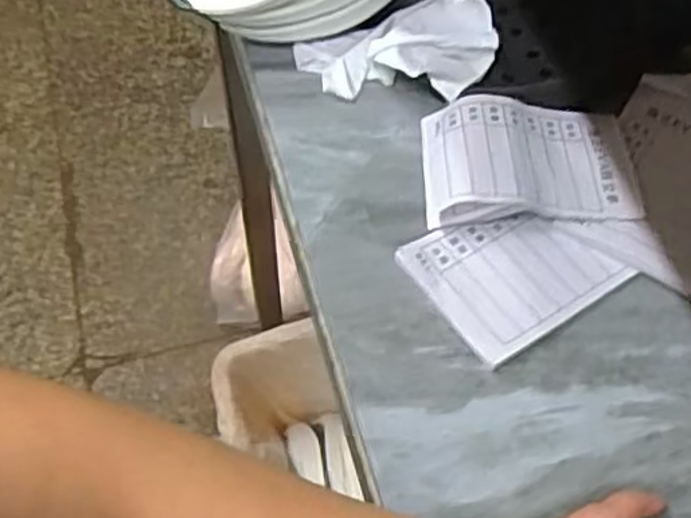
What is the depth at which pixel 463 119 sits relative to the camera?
499 millimetres

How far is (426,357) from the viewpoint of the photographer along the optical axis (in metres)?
0.44

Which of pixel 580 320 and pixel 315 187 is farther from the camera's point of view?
pixel 315 187

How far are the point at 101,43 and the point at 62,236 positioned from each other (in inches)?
22.98

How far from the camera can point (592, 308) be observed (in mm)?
446

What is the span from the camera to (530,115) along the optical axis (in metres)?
0.51

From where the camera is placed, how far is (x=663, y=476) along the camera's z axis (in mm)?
398

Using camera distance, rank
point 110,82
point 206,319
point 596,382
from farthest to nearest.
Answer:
point 110,82 → point 206,319 → point 596,382

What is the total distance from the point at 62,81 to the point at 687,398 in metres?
1.84

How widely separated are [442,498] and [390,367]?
0.238ft

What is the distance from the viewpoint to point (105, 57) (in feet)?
6.62

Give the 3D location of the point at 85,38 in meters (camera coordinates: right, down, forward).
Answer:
(-0.633, -0.536, 2.055)

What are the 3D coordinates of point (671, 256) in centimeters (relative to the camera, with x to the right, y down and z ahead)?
(18.0, -0.1, 46.1)

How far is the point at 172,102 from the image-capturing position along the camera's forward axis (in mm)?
1915

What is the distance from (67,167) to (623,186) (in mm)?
1507

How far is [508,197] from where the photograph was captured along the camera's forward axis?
457 mm

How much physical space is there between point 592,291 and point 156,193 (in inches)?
55.77

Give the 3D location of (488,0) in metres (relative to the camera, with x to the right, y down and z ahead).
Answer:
(0.094, -0.169, 0.553)

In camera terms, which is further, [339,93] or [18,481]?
[339,93]

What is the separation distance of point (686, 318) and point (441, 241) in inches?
5.40

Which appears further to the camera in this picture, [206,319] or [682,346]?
[206,319]

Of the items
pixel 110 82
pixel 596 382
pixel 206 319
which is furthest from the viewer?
pixel 110 82

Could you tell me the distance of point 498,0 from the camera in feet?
1.81
